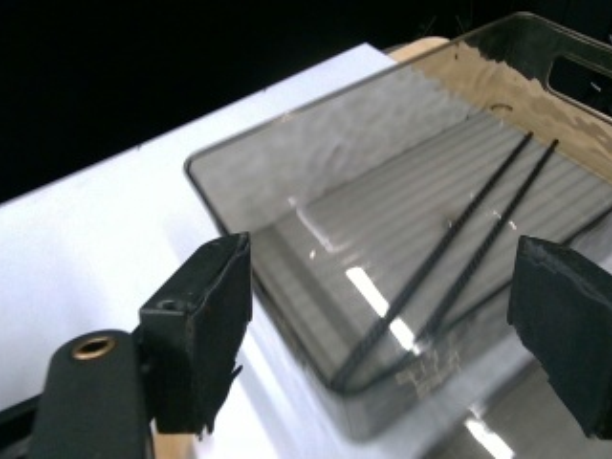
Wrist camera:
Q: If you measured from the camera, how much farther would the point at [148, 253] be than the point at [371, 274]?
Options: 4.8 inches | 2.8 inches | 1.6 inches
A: 1.6 inches
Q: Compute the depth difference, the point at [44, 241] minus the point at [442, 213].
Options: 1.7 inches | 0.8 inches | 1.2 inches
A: 1.7 inches
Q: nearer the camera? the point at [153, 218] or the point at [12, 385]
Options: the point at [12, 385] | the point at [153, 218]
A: the point at [12, 385]
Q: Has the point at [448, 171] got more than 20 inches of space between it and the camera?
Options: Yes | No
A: No
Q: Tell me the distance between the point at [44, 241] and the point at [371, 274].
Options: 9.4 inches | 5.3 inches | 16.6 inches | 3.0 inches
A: 9.4 inches
